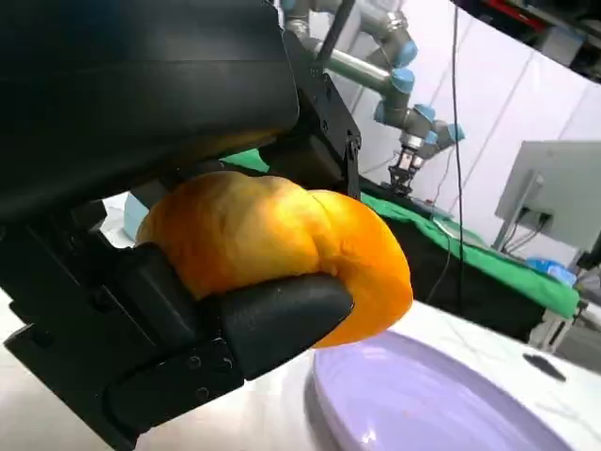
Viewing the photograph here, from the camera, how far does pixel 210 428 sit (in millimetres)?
176

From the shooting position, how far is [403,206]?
1141 millimetres

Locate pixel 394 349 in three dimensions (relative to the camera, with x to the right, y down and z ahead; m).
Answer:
(0.078, 0.109, 0.324)

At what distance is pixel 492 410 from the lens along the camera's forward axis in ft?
0.98

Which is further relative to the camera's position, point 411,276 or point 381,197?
point 381,197

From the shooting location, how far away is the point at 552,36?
141.48 inches

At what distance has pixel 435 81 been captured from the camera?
6.183 ft

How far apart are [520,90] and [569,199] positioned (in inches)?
40.69

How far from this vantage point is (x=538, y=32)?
11.948 ft

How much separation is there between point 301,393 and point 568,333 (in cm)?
123.3

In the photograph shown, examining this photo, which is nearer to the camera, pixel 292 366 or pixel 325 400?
pixel 325 400

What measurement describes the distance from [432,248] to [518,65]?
1.66 metres

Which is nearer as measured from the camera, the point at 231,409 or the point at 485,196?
the point at 231,409

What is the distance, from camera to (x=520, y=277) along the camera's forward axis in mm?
834

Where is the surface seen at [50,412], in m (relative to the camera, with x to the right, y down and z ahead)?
(-0.104, 0.075, 0.148)

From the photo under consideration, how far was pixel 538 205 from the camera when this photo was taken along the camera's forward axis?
4.414 ft

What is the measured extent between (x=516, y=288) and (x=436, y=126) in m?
0.76
